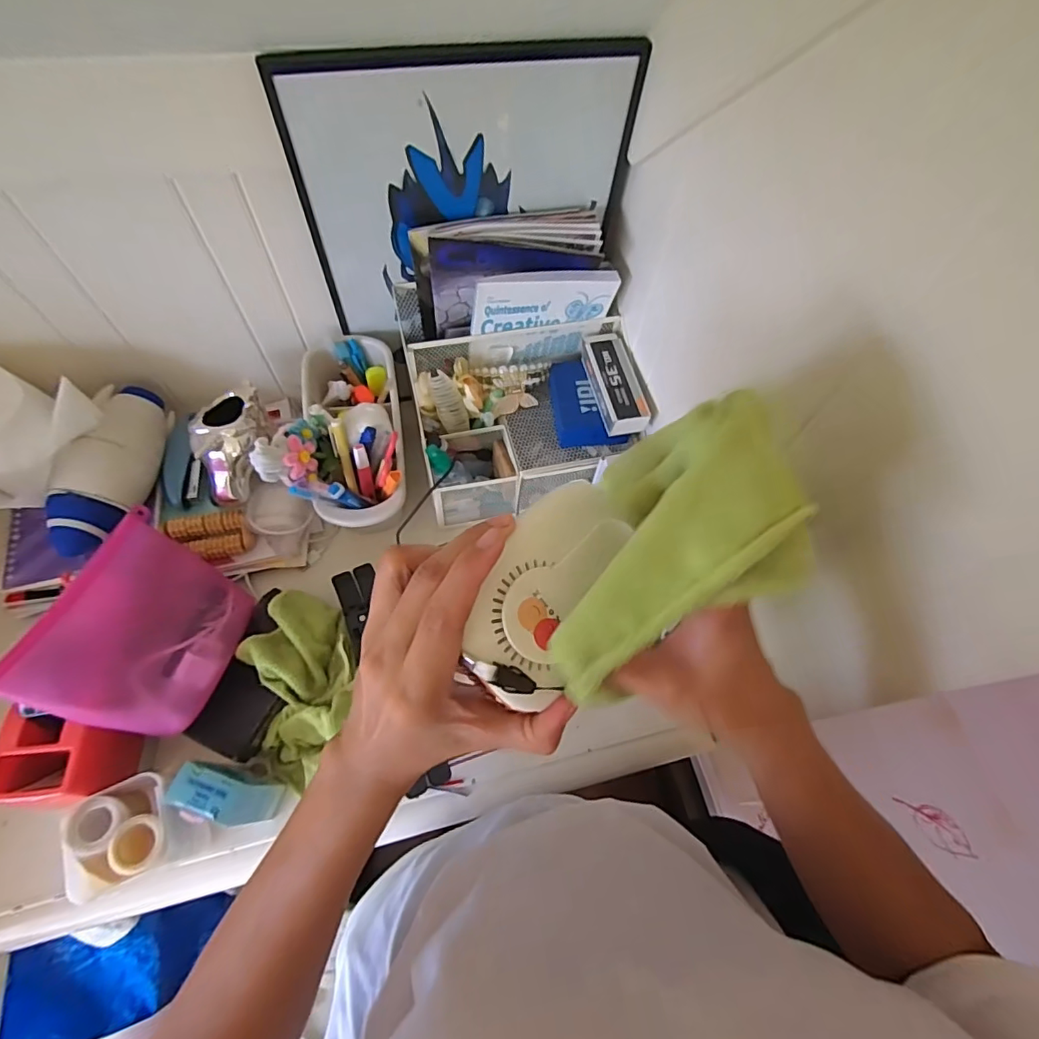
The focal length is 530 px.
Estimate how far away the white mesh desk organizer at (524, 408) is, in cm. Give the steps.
Edge pixels: (422, 443), (652, 397)
Actual size ~ 28.5 cm
Size in the image = sqrt((652 - 422)**2 + (443 - 397)**2) = 235 px
Depth = focal length * actual size / size in the image = 530 * 28.5 / 235 = 64.3 cm
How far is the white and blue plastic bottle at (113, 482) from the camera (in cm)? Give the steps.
Edge pixels: (164, 404), (49, 541)
Actual size ~ 19.2 cm
Size in the image = sqrt((164 - 49)**2 + (541 - 404)**2) = 179 px
Depth = focal length * actual size / size in the image = 530 * 19.2 / 179 = 56.8 cm
